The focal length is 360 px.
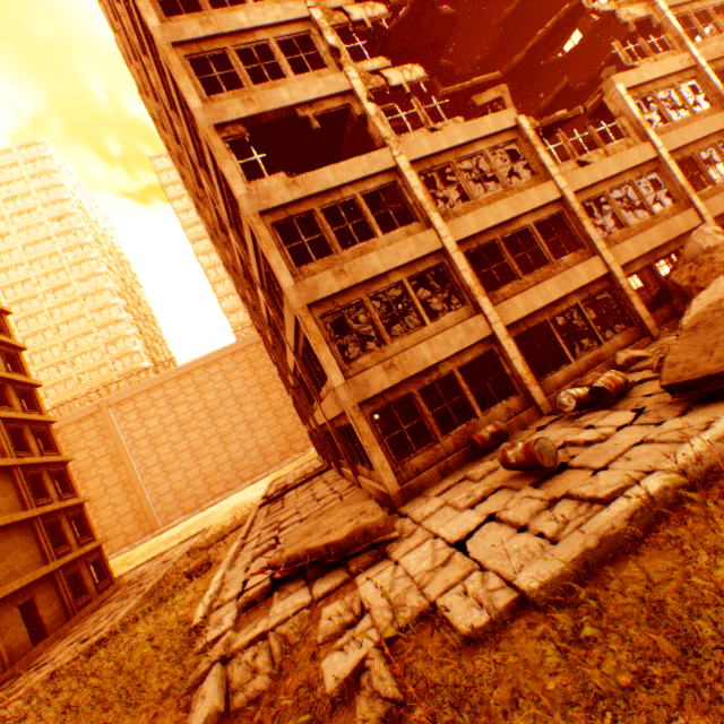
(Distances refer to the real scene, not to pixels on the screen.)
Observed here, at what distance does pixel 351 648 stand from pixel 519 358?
8484 mm

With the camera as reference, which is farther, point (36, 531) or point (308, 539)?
point (36, 531)

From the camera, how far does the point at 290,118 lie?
1186 cm

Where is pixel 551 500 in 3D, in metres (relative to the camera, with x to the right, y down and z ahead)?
(2.89, 2.11, 5.52)

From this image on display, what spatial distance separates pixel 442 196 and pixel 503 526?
72.8 feet

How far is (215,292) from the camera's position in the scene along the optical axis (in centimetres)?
6400

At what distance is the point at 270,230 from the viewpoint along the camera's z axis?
1023 cm

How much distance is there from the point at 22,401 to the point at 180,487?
2817cm

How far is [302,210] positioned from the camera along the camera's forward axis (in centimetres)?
1054

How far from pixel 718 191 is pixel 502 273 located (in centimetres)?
883

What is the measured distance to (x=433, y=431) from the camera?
9.86 meters

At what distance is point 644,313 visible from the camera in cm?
1182

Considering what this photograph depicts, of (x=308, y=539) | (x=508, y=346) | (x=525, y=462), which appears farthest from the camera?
(x=508, y=346)

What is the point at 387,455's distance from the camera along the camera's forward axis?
948cm

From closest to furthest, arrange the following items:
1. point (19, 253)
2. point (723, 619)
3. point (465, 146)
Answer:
1. point (723, 619)
2. point (465, 146)
3. point (19, 253)

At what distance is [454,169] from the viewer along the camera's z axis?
11.9 meters

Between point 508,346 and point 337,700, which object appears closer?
point 337,700

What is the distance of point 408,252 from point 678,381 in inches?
277

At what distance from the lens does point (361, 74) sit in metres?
12.0

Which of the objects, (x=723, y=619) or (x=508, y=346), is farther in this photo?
(x=508, y=346)

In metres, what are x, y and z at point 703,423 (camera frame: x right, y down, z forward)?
(5.13, 0.93, 5.45)

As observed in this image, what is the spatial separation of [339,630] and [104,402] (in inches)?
2163

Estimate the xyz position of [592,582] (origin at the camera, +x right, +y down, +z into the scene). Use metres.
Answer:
(2.43, 2.32, 3.81)
